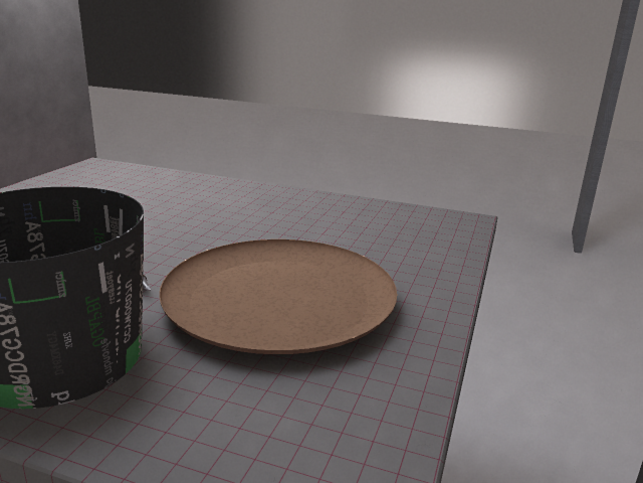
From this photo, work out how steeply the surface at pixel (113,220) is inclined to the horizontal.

85 deg

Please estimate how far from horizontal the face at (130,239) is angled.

85 deg

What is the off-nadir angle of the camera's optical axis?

67 deg

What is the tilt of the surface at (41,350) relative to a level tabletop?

84 deg

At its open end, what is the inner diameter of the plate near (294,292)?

0.252 metres

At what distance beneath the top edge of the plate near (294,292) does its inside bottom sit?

0.017 metres

